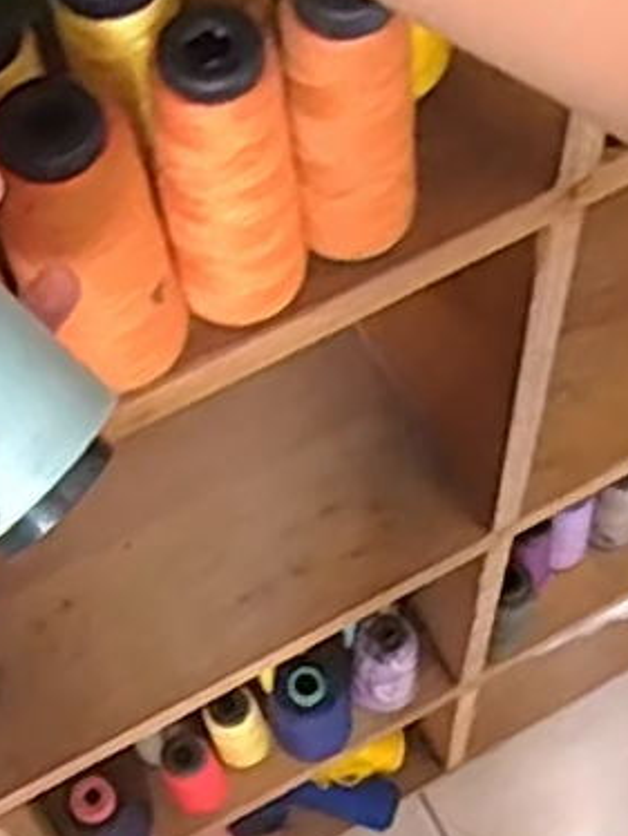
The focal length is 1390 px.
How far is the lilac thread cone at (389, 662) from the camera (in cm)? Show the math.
Opposite edges: (387, 610), (387, 715)
Real size ≈ 7.9 cm
Size in the image = 715 − 610 = 105 px
Distance from the camera = focal length × real size ÷ size in the image = 1390 × 7.9 ÷ 105 = 104.6 cm
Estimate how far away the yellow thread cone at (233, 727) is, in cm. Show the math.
Opposite edges: (222, 695), (254, 766)
Real size ≈ 5.7 cm
Size in the image = √((254 − 222)² + (766 − 695)²) = 78 px
Distance from the camera = focal length × real size ÷ size in the image = 1390 × 5.7 ÷ 78 = 101.6 cm
